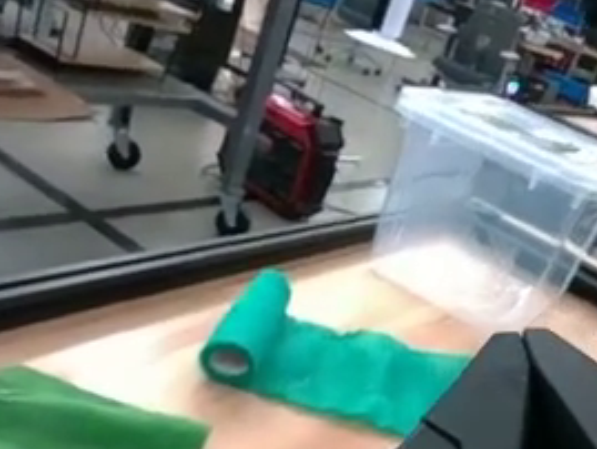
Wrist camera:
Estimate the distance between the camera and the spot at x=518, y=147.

0.5 m

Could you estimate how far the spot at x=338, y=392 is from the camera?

0.4 m

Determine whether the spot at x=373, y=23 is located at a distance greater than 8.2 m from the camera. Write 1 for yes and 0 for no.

0

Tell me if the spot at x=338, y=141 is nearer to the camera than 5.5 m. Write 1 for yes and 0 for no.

1

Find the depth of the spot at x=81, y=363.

0.4 m

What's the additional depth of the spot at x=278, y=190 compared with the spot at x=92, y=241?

0.7 m

